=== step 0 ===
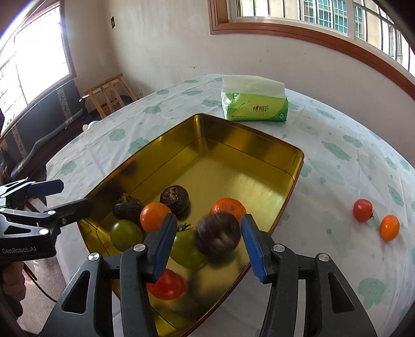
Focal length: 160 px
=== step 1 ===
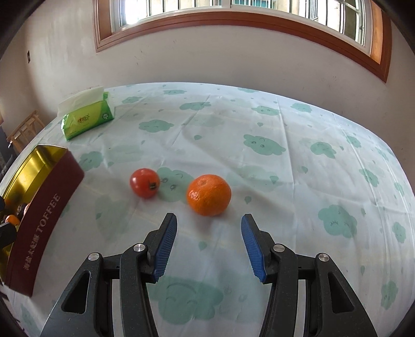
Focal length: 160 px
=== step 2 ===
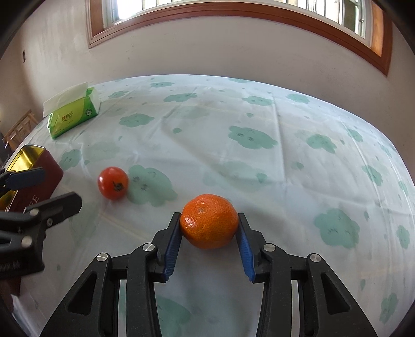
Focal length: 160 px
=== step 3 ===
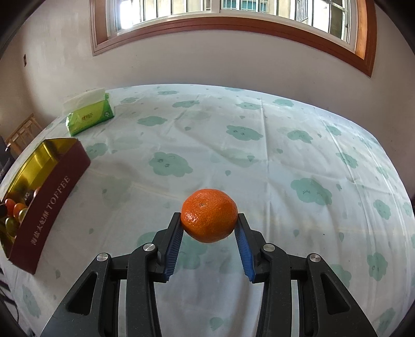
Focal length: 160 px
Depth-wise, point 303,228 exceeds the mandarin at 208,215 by 5 centimeters.
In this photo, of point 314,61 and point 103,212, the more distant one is point 314,61.
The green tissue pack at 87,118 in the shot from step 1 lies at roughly 26 centimeters from the camera.
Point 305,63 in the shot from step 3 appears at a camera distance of 45 centimeters.
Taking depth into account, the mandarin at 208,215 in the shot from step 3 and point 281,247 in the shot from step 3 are 10 centimeters apart.
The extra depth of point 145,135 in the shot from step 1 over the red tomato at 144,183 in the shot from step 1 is 9 centimeters.
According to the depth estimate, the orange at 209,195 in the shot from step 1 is 14 centimeters from the camera.
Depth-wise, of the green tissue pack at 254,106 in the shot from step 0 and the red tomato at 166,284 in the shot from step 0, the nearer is the red tomato.
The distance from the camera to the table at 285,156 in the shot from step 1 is 21 centimeters.
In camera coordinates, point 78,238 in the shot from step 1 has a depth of 13 centimeters.
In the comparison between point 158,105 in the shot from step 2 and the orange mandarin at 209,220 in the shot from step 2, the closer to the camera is the orange mandarin at 209,220 in the shot from step 2.
